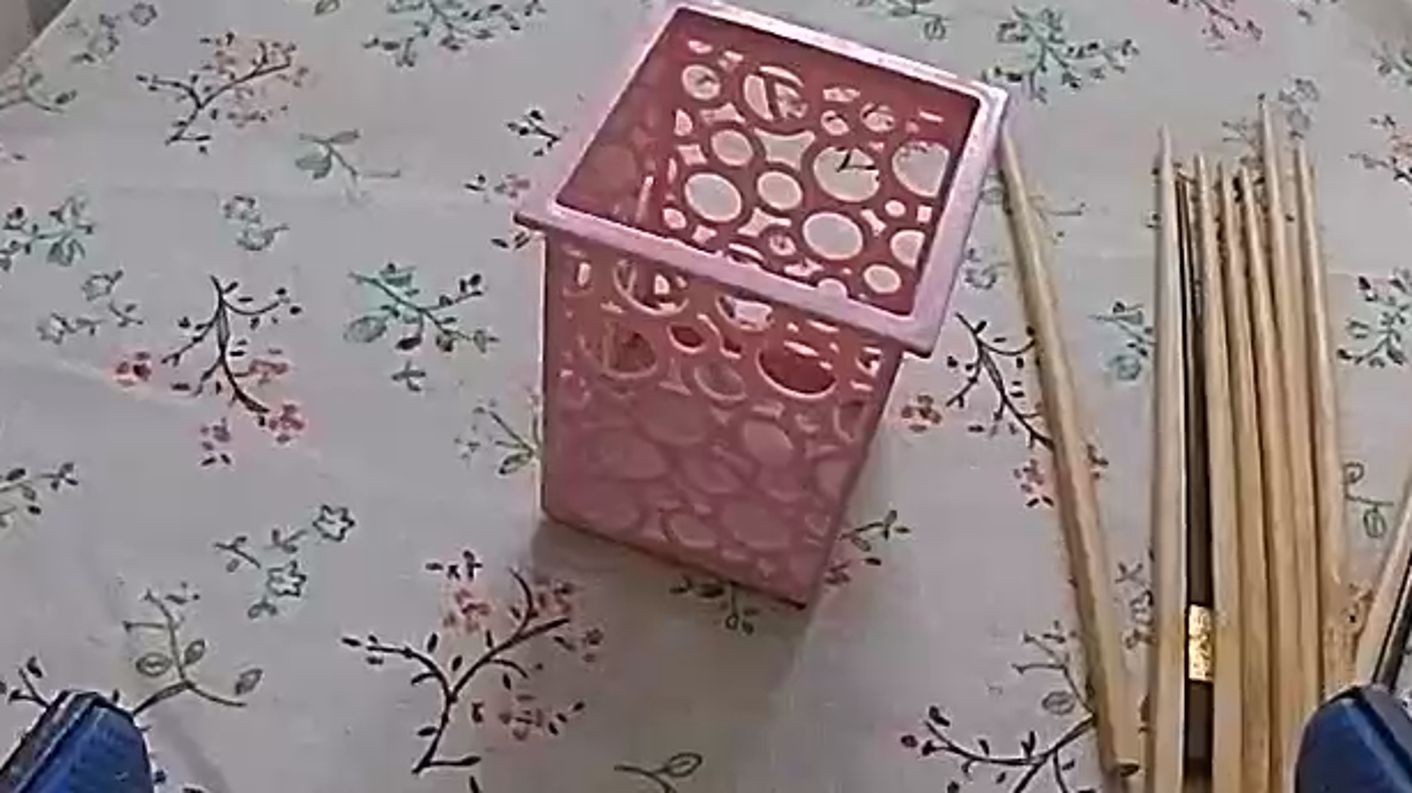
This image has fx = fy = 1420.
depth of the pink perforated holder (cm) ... 32.7
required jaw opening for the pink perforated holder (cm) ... 7.1
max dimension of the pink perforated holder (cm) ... 11.7
